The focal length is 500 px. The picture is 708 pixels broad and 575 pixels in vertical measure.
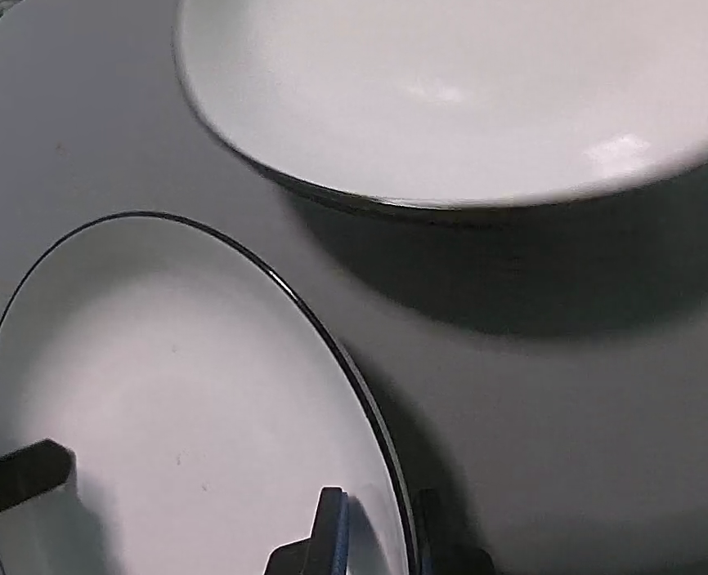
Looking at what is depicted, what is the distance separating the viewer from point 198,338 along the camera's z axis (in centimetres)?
13.6

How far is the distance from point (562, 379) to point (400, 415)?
4.5 centimetres

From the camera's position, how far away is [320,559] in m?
0.081

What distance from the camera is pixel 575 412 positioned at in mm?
118

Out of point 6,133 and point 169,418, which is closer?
point 169,418

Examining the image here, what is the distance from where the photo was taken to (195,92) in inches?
5.03

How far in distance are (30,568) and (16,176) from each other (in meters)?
0.193

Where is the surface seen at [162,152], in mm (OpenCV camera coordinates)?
(-73, -55, 182)

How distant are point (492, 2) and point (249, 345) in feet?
0.419

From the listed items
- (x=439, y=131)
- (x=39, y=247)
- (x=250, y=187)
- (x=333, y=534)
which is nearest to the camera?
(x=333, y=534)

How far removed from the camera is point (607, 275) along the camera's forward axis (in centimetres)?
12.1

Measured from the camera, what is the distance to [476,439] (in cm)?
12.5

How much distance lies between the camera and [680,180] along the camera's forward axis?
4.60 inches

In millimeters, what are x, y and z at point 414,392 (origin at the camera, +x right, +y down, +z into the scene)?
(16, 28, 134)

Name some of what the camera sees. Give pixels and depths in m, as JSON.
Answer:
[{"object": "grey round table", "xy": [601, 424], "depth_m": 0.115}]

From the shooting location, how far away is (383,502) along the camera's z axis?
0.345 ft

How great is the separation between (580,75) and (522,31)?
0.023 metres

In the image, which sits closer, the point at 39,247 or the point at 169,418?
the point at 169,418
